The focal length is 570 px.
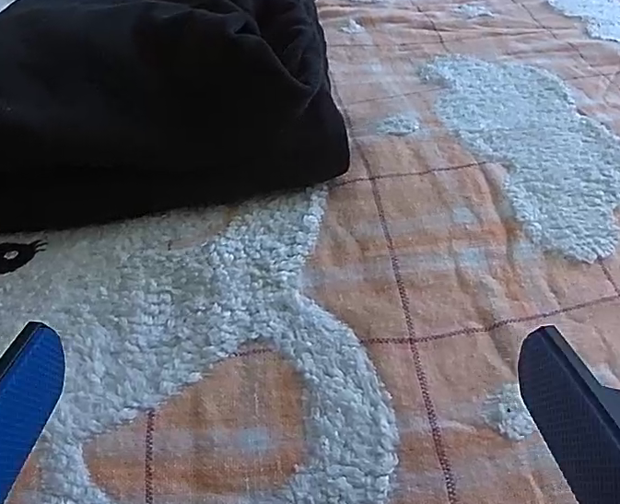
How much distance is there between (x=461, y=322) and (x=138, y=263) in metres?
0.11

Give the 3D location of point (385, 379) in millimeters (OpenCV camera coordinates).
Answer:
(22, 37, 161)

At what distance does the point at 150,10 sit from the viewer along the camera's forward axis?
0.761 feet

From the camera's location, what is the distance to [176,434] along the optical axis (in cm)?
15.1

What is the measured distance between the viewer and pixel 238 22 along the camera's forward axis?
20.0 cm

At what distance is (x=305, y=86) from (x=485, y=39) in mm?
202

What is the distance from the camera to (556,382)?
0.306ft

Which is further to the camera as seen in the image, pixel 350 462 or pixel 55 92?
pixel 55 92

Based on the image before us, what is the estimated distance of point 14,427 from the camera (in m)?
0.09

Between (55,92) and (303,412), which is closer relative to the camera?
(303,412)

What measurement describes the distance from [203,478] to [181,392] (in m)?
0.03

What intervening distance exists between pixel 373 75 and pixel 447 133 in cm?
8.2

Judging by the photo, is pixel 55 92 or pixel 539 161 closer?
pixel 55 92

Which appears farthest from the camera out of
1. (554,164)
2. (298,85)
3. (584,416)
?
(554,164)

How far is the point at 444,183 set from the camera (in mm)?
219

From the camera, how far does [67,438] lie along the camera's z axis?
0.488 ft

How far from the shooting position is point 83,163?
0.20m

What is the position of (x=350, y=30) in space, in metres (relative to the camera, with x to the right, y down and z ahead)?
(0.028, -0.147, 0.357)

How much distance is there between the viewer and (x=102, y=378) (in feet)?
0.54

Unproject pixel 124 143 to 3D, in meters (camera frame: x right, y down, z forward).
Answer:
(-0.069, -0.039, 0.200)

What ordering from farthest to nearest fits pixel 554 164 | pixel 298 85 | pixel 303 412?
pixel 554 164, pixel 298 85, pixel 303 412

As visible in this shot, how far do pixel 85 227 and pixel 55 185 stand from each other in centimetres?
2.1

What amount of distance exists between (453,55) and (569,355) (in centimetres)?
27.0
